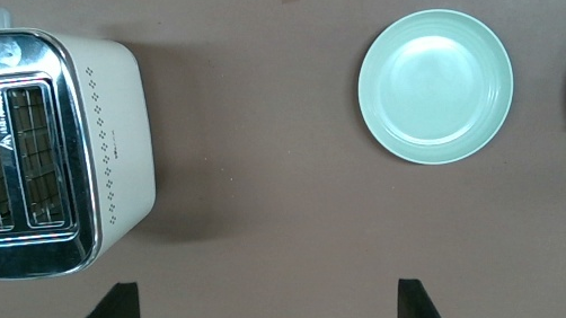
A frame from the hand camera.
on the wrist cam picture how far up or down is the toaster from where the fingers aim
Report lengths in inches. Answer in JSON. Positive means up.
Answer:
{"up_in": 0.4}
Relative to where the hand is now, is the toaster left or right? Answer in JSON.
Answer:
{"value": "left"}
